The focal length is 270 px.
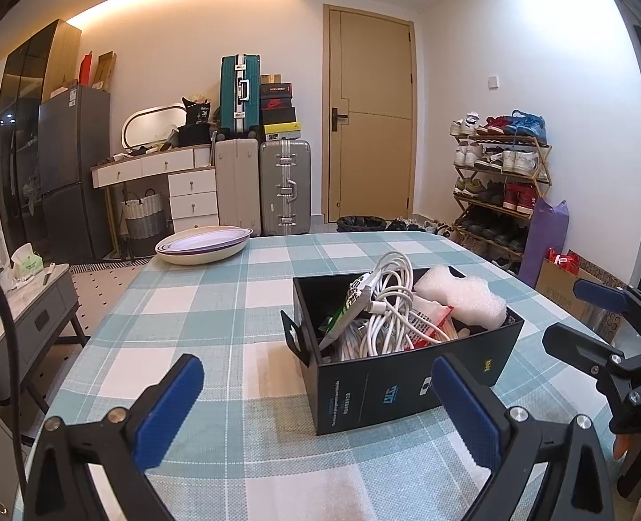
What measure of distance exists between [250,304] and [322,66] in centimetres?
238.4

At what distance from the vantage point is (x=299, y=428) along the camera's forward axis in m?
0.18

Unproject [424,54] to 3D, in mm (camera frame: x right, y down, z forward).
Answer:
(1028, -2063, 1997)

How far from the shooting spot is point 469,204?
5.880ft

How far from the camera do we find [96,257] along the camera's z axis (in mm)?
1613

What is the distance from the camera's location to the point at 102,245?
167.1cm

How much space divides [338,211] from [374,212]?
1.200 ft

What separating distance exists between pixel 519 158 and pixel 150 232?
2.40 m

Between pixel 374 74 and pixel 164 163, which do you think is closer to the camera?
pixel 164 163

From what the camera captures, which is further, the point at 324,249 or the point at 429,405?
the point at 324,249

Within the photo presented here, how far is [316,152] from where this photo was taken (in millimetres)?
2253

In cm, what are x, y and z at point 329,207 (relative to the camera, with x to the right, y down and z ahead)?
(8.3, -48.4, 247.5)

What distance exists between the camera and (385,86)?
6.990 feet

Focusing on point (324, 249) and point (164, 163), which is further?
point (164, 163)

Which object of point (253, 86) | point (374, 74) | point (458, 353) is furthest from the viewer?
point (374, 74)

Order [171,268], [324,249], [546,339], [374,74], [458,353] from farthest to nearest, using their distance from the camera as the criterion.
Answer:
[374,74], [324,249], [171,268], [458,353], [546,339]

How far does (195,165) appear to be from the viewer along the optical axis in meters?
1.66

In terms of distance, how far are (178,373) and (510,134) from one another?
167.0 centimetres

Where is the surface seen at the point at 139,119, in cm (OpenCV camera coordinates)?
(-150.7, -121.3, 170.2)

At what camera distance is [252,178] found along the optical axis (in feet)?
5.77

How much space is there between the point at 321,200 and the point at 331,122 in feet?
2.37

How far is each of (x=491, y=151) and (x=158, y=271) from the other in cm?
177.5

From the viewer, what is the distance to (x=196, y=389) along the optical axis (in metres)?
0.09
